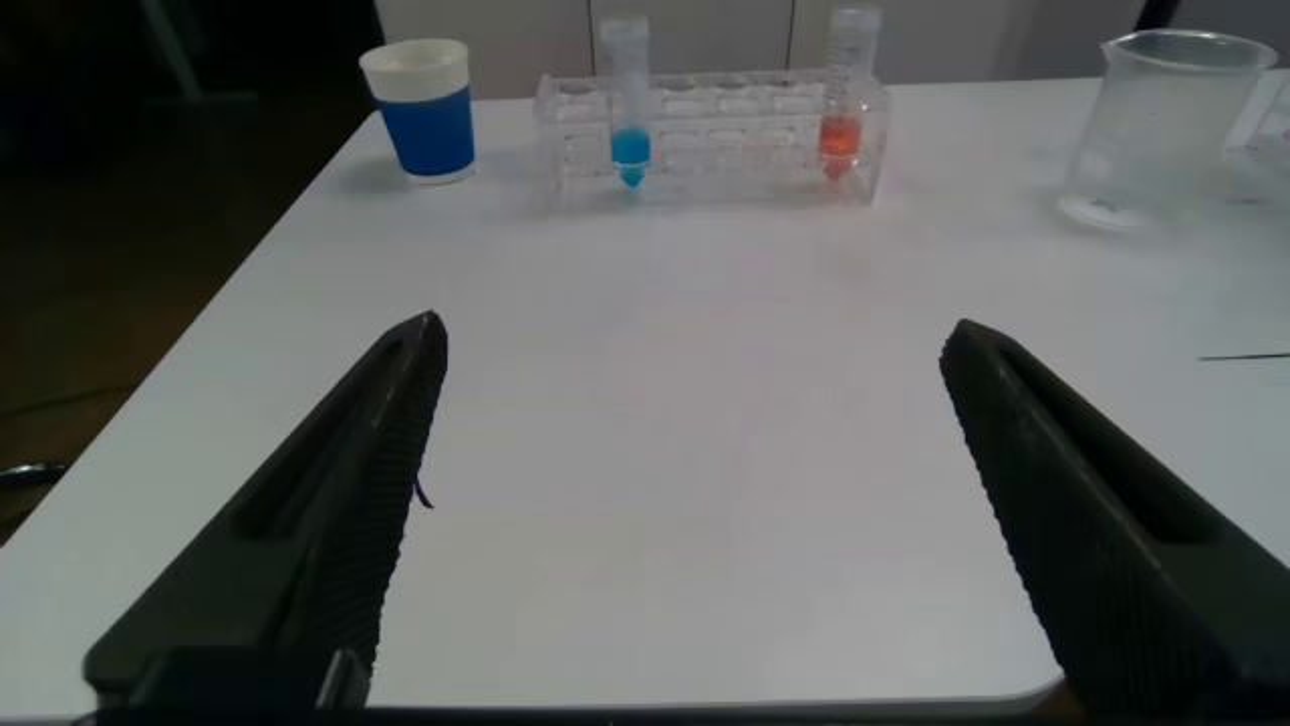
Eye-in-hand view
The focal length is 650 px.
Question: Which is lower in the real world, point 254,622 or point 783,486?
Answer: point 783,486

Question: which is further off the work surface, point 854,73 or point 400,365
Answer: point 400,365

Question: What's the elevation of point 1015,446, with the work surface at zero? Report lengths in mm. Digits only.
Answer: 159

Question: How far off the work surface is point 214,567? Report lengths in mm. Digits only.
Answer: 171

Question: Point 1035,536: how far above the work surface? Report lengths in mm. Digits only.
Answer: 154

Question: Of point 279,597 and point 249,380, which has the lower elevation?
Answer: point 249,380

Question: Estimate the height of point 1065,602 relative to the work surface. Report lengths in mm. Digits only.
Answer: 153

